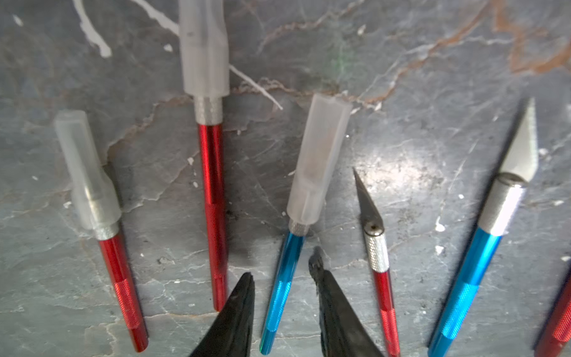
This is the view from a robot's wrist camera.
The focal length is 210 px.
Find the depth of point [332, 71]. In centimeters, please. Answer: Point [332, 71] has a depth from the camera of 6.2cm.
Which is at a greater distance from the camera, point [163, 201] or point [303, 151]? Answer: Depth comparison of point [163, 201] and point [303, 151]: the farther is point [163, 201].
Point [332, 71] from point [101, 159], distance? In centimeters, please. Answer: The distance separating point [332, 71] and point [101, 159] is roughly 9.0cm.
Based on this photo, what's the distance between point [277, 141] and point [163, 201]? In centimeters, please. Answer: Straight-line distance, point [277, 141] to point [163, 201]: 5.5cm.
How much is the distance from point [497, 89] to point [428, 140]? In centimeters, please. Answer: Between point [497, 89] and point [428, 140], the distance is 2.2cm.
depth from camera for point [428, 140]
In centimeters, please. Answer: The distance between the camera and point [428, 140] comes out to 7.1cm.
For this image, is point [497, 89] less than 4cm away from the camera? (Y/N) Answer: N
